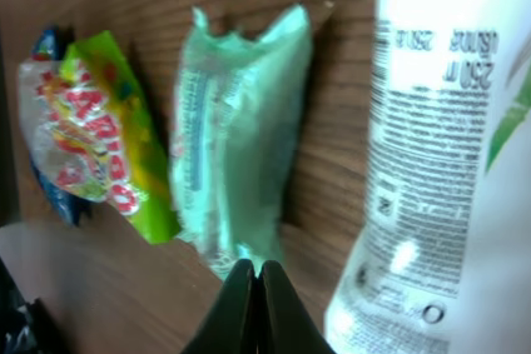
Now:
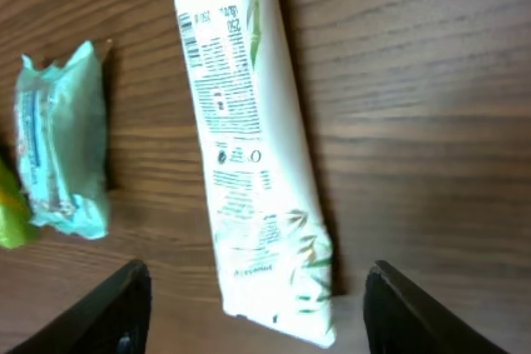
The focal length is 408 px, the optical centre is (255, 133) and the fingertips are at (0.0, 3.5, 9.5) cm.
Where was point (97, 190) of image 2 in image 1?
[270, 238]
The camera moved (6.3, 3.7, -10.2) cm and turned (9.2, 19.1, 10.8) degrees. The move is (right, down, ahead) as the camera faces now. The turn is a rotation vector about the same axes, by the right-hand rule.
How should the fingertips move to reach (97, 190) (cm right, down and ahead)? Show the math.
Same point in image 1: (270, 238)
Lens distortion: small
Corrected for the turn = (270, 238) rotated by (-9.2, -19.1, -10.8) degrees = (156, 326)
Shift in y = 326 - 190 = 136 px
Pixels from centre = 326 - 133 = 193 px
Depth = (focal length × move down - pixels from centre × move ahead) / shift = (408 × 3.7 - 193 × (-10.2)) / 136 = (1509.6 - (-1968.6)) / 136 = 3478.2 / 136 = 25.6 cm
Right of the camera = (x - centre x) × depth / focal length = (97 - 255) × 25.6 / 408 = -9.9 cm
Down from the camera = (y - centre y) × depth / focal length = (190 - 133) × 25.6 / 408 = 3.6 cm
From the fingertips = (right, down, depth) - fingertips = (-9.9, 3.6, 25.6) - (0.0, 3.5, 9.5) = (-9.9, 0.1, 16.1) cm
Between the fingers? no
